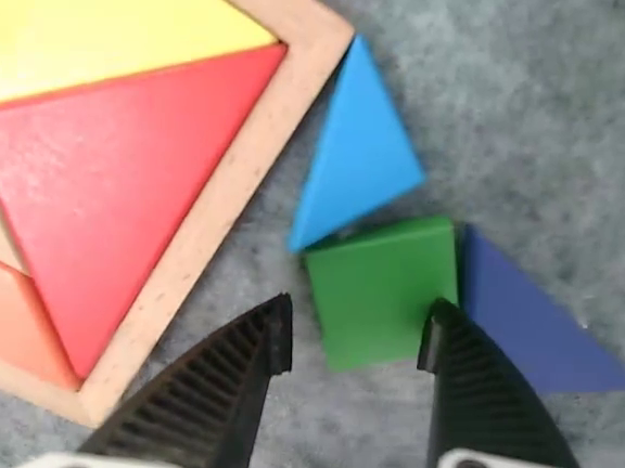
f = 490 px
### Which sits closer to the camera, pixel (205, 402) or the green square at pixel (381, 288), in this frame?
Pixel (205, 402)

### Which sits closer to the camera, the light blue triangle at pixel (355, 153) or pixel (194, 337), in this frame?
The light blue triangle at pixel (355, 153)

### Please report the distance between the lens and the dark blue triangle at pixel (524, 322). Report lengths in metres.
Approx. 0.128 metres

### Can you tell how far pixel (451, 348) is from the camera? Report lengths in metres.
Approx. 0.105 metres

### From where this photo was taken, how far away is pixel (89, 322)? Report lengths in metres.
Approx. 0.120 metres

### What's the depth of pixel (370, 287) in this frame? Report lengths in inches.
Approx. 4.8 inches

